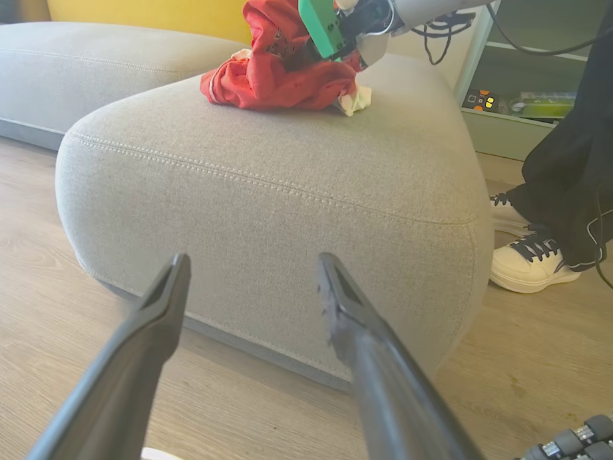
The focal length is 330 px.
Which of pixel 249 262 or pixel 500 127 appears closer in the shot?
pixel 249 262

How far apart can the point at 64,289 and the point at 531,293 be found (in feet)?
3.29

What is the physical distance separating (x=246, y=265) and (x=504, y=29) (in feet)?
5.12

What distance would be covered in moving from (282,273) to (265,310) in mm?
65

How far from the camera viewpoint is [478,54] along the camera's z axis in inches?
55.84

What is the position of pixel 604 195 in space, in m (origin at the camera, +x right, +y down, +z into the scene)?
(0.578, -0.068, 0.690)

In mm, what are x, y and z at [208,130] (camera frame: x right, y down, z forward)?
(-114, -116, 370)

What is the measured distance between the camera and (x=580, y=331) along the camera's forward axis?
0.72 metres

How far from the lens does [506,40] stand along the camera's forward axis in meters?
1.36

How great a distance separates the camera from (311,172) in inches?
13.14

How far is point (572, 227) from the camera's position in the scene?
0.76 m

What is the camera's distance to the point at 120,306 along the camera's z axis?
0.57 m

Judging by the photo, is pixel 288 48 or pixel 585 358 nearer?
pixel 288 48

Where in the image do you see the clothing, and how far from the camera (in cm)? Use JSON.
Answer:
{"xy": [271, 84], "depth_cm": 37.3}

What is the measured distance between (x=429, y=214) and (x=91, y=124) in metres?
0.41

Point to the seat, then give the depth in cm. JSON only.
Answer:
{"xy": [271, 193], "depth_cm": 32.9}

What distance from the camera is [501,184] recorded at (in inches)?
50.78

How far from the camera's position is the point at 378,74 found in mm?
681

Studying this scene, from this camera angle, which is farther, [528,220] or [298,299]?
[528,220]
